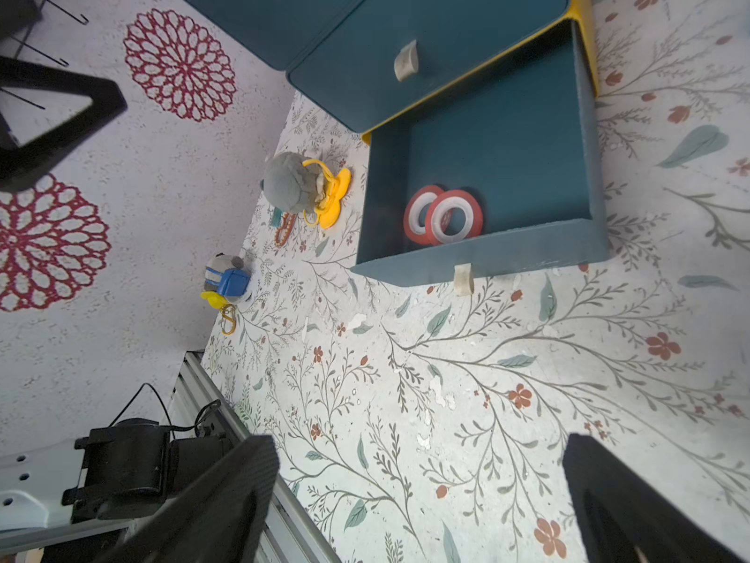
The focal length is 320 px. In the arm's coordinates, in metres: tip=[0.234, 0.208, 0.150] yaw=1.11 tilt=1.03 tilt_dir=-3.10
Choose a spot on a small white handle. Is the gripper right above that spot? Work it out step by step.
Small white handle: at (406, 61)
Where the gripper would land: (562, 436)
Offset right in the picture ≈ -0.025 m
Offset up in the picture ≈ 0.200 m
Picture right, in the arm's axes = (cos(yaw), sin(yaw)) = (cos(1.11), sin(1.11)) = (0.445, 0.896)
Picture up, in the arm's axes = (-sin(yaw), cos(yaw)) = (-0.896, 0.445)
Move = offset right × picture right + offset up × picture up = -0.025 × (0.445, 0.896) + 0.200 × (-0.896, 0.445) = (-0.190, 0.067) m
New position = tip + move = (0.234, 0.208) + (-0.190, 0.067) = (0.044, 0.275) m
Distance to move = √((-0.190)² + 0.067²) = 0.201 m
Lined up (within 0.02 m)? 0.201 ≥ 0.02, so no
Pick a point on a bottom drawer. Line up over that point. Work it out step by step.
Bottom drawer: at (499, 137)
Where the gripper would land: (562, 436)
Offset right in the picture ≈ -0.016 m
Offset up in the picture ≈ 0.228 m
Picture right, in the arm's axes = (cos(yaw), sin(yaw)) = (cos(1.11), sin(1.11)) = (0.445, 0.896)
Picture up, in the arm's axes = (-sin(yaw), cos(yaw)) = (-0.896, 0.445)
Move = offset right × picture right + offset up × picture up = -0.016 × (0.445, 0.896) + 0.228 × (-0.896, 0.445) = (-0.211, 0.087) m
New position = tip + move = (0.234, 0.208) + (-0.211, 0.087) = (0.023, 0.295) m
Distance to move = √((-0.211)² + 0.087²) = 0.228 m
Lined up before moving (within 0.02 m)? 0.228 ≥ 0.02, so no
